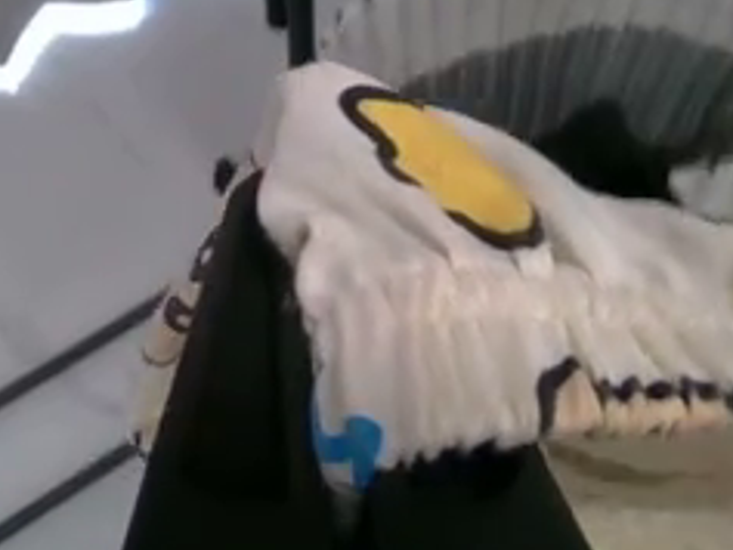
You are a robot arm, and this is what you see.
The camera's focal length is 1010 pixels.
Distance of pixel x=81, y=539 from the lens? No need to be exact. approx. 107 centimeters
From the camera's point of view, is pixel x=601, y=29 more than 80 centimeters away? Answer yes or no. yes
Is pixel x=620, y=47 less than 200 centimeters away from where the picture was taken? Answer yes or no. yes
Tell me: pixel x=233, y=137 or pixel x=555, y=115, which is nearer the camera? pixel x=555, y=115
